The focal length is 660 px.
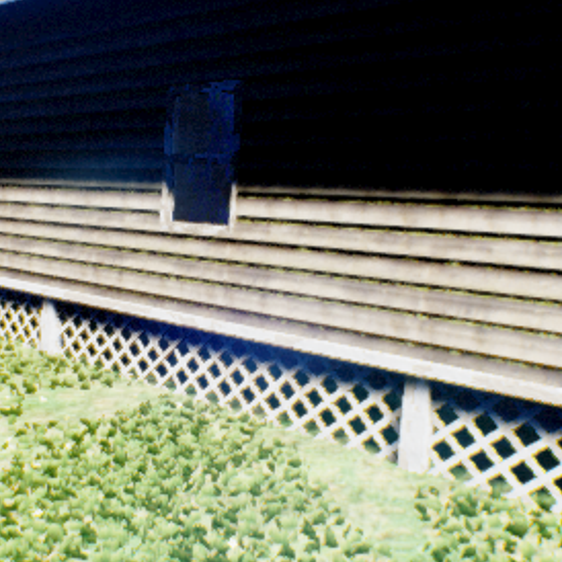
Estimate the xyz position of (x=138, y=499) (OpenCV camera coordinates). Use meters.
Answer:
(-1.04, 1.55, 4.65)

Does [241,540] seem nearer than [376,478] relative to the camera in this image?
Yes

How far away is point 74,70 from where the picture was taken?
7928 millimetres

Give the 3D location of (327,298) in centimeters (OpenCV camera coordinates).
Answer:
(38, 15, 624)

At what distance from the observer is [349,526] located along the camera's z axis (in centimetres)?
467

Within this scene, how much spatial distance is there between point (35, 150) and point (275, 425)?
4869mm

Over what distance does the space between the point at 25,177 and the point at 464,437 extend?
627cm

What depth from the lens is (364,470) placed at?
5.80 meters

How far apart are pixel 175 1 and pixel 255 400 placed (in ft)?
14.4

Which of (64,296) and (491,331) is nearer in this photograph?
(491,331)

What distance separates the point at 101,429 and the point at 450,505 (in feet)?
9.95

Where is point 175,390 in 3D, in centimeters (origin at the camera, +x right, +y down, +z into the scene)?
(-124, 123, 739)

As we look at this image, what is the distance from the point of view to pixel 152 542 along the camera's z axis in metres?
4.12

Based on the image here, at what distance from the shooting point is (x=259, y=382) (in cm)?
826

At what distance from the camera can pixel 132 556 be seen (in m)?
4.01

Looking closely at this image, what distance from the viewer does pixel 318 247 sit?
20.5 feet

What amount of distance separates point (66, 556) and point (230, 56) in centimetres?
494

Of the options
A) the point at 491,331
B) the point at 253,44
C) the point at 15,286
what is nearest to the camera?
the point at 491,331

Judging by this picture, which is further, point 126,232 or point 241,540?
point 126,232

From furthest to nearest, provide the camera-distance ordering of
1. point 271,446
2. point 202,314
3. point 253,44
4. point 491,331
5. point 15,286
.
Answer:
point 15,286
point 202,314
point 253,44
point 271,446
point 491,331

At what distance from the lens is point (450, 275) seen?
222 inches

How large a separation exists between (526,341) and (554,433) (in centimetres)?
72

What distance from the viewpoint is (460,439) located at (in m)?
6.89
